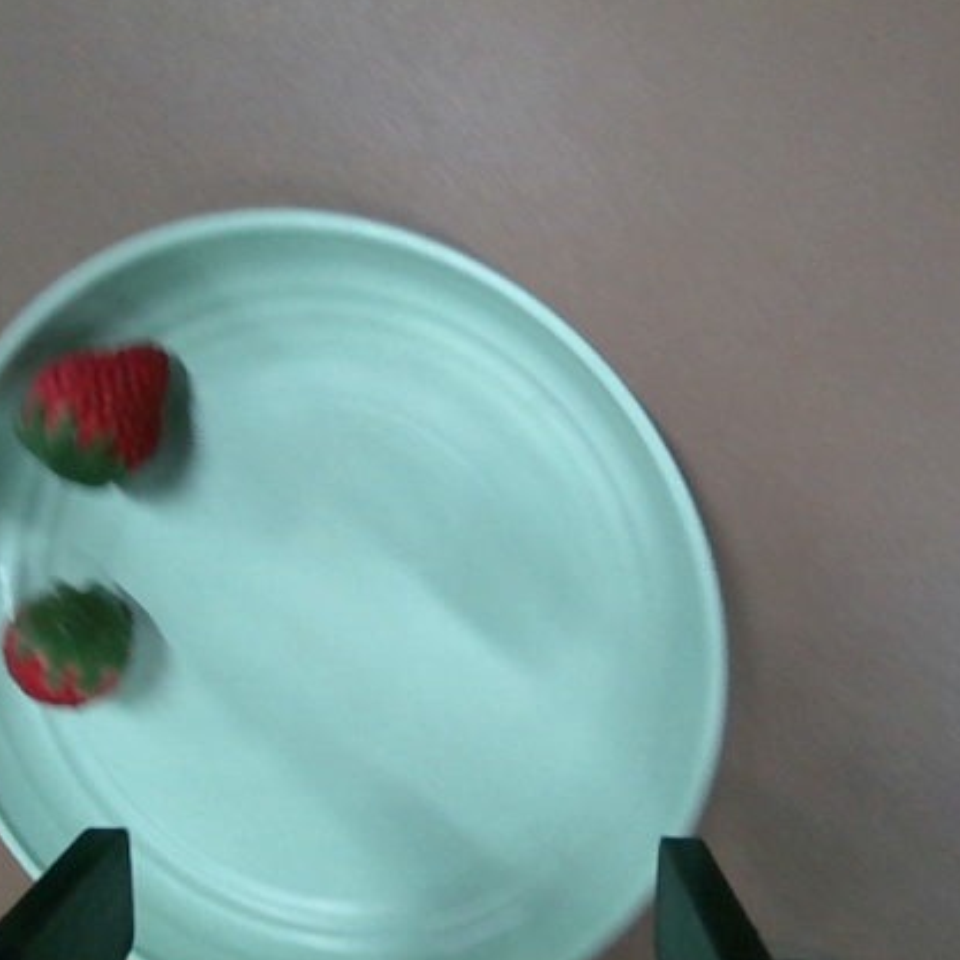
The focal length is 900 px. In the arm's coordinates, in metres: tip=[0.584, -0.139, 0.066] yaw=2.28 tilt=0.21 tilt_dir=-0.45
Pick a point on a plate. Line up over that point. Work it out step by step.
Plate: pixel (399, 677)
Where the gripper would land: (460, 748)
Gap right in the image ≈ -0.016 m
Gap up in the image ≈ 0.018 m
Image right, in the arm's axes = (cos(yaw), sin(yaw)) = (cos(2.28), sin(2.28)) = (-0.651, 0.759)
Image up, in the arm's axes = (-sin(yaw), cos(yaw)) = (-0.759, -0.651)
Move = gap right × image right + gap up × image up = -0.016 × (-0.651, 0.759) + 0.018 × (-0.759, -0.651) = (-0.003, -0.024) m
Target = tip + move = (0.584, -0.139) + (-0.003, -0.024) = (0.581, -0.163) m
Distance to move = √((-0.003)² + (-0.024)²) = 0.024 m
Lined up to begin with (within 0.02 m)? 0.024 ≥ 0.02, so no
